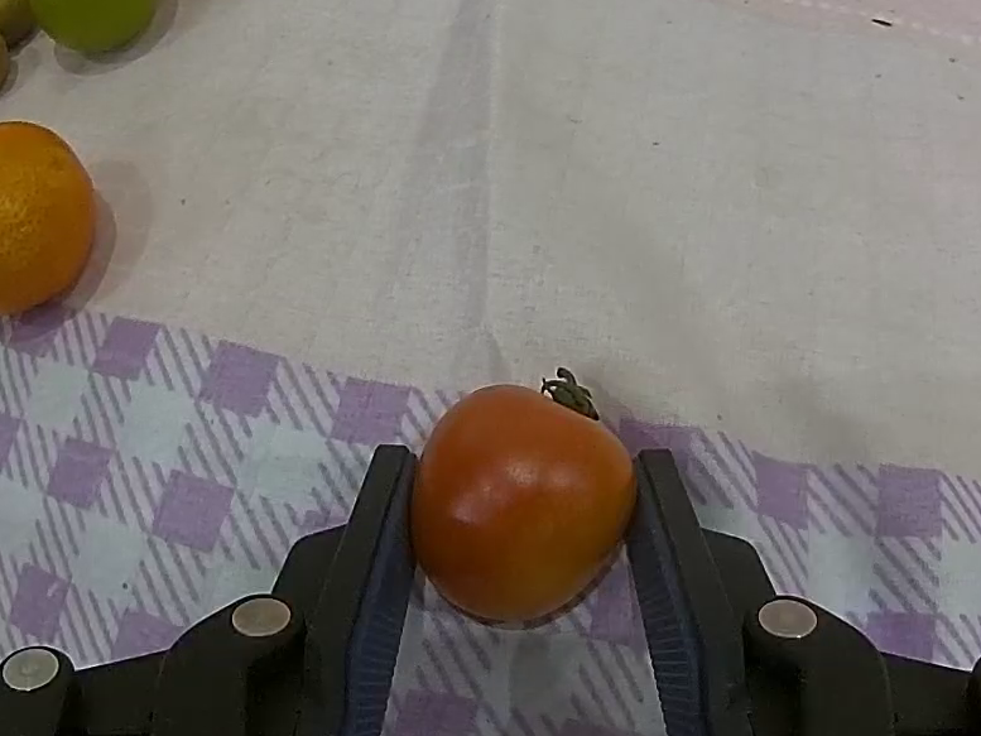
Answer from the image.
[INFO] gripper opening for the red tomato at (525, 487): 1.3 in
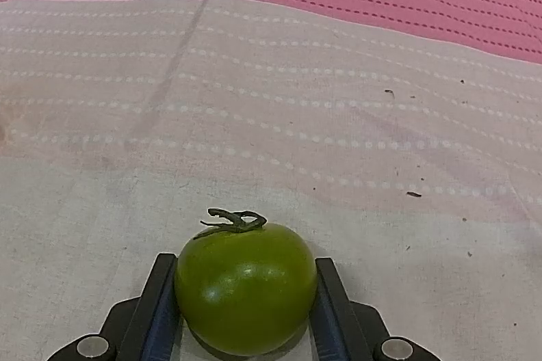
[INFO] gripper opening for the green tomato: 1.4 in
